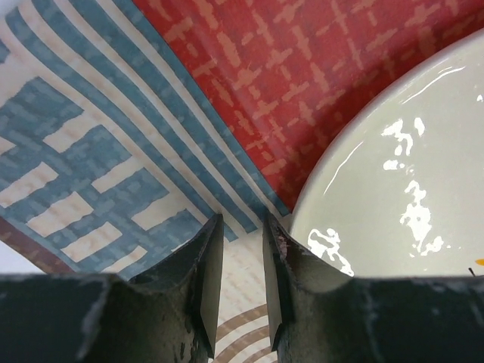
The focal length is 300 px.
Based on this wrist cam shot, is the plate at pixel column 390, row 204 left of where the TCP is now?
No
